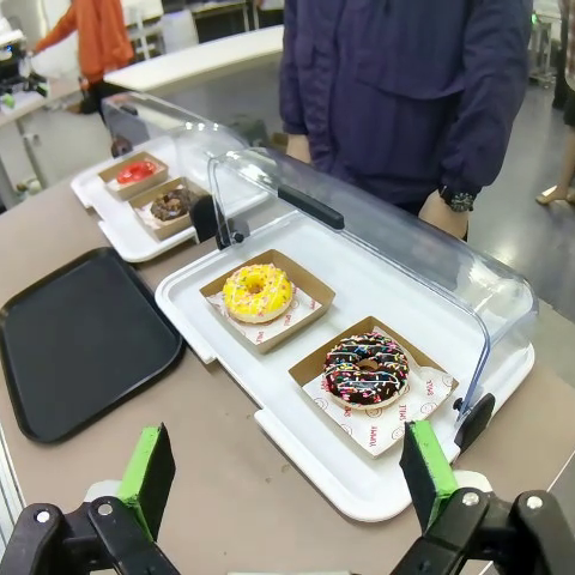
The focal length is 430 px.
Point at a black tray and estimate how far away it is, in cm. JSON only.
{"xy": [86, 338], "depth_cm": 57.1}
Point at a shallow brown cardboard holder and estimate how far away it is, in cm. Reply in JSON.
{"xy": [304, 280], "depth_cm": 59.6}
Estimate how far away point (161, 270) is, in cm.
66.9
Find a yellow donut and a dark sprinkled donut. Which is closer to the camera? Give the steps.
Yellow donut: at (259, 290), depth ≈ 57.8 cm
Dark sprinkled donut: at (365, 368), depth ≈ 45.7 cm
Compare the depths: 45.7 < 57.8
Answer: dark sprinkled donut
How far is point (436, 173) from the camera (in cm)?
75.8
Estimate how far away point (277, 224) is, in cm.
69.6
